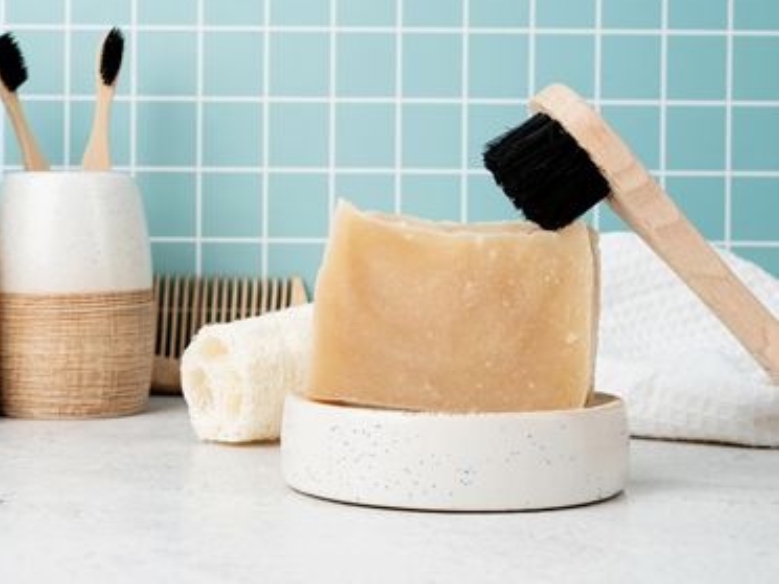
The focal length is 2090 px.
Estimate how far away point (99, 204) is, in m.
0.923
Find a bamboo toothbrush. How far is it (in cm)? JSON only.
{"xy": [103, 101], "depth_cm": 98.0}
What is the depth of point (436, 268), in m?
0.730
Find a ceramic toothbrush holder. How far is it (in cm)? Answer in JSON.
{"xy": [70, 298], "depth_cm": 91.7}
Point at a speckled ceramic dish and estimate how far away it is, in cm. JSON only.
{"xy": [457, 457], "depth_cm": 71.6}
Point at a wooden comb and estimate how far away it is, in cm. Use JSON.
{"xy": [208, 310], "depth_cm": 103.1}
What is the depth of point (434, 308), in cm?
72.7
